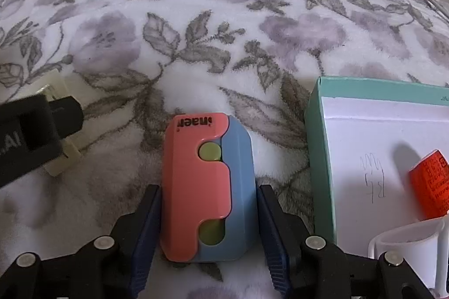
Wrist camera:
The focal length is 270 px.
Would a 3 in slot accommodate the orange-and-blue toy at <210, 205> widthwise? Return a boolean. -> true
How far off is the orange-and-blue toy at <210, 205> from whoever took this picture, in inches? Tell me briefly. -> The camera sees the orange-and-blue toy at <210, 205> at a depth of 4.2 in.
